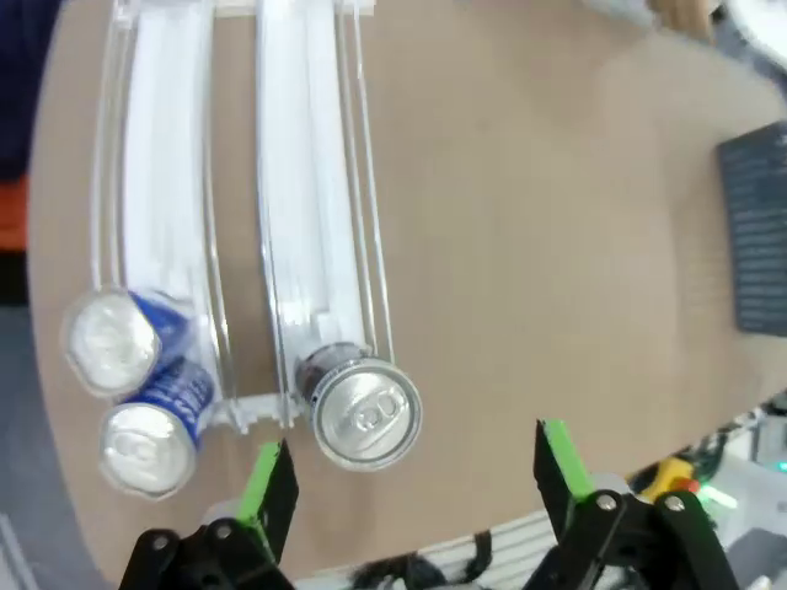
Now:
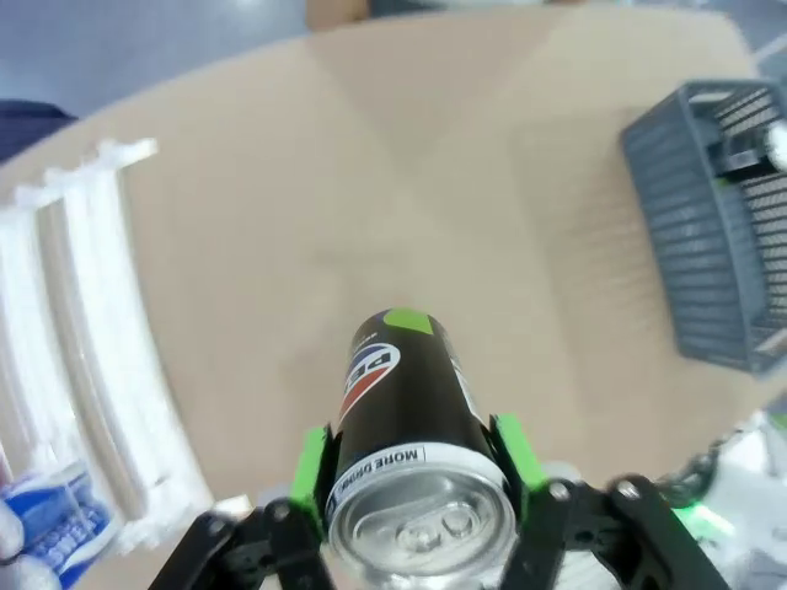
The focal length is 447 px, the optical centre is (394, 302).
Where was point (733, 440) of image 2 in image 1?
[735, 433]
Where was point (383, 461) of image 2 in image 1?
moved
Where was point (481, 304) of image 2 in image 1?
[631, 239]
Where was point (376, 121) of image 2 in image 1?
[574, 70]
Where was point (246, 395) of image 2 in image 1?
[443, 267]
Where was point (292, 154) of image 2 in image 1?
[512, 67]
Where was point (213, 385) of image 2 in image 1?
[410, 249]
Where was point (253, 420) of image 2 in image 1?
[444, 296]
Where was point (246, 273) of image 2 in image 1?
[464, 150]
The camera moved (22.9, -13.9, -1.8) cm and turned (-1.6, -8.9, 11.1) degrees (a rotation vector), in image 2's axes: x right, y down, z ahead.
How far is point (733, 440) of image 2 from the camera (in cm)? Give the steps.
Match in image 1: (735, 433)
Lens distortion: too large to triangulate
Estimated depth: about 59.5 cm
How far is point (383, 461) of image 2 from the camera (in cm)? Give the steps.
Match in image 1: it moved, so can't triangulate
Estimated depth: about 10.6 cm
